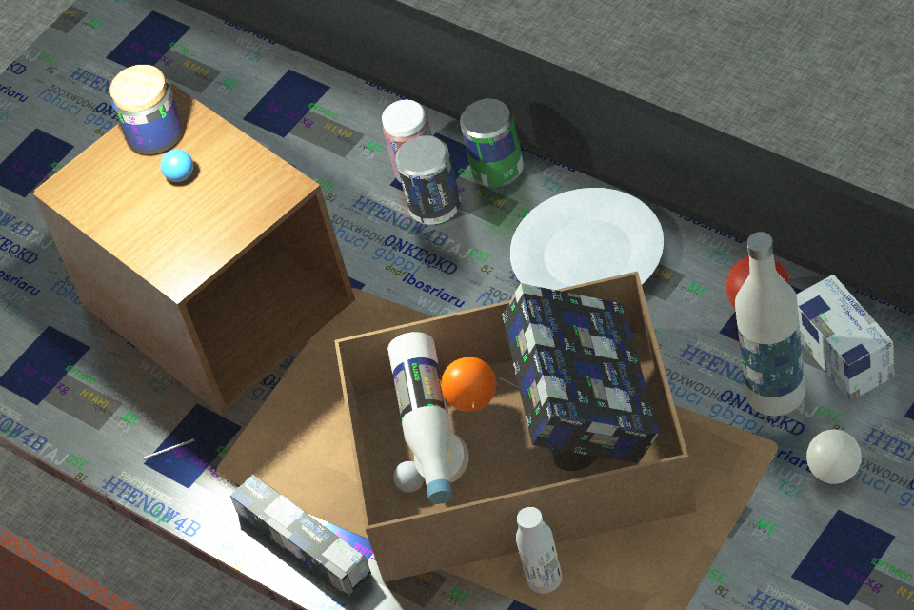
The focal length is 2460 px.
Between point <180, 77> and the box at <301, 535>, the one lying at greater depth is point <180, 77>.
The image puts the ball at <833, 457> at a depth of 300 cm.
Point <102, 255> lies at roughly 320 cm from the camera.
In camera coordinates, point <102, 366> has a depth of 336 cm.
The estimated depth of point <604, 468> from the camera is 311 cm.
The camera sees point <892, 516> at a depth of 300 cm.
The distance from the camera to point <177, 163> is 319 cm.
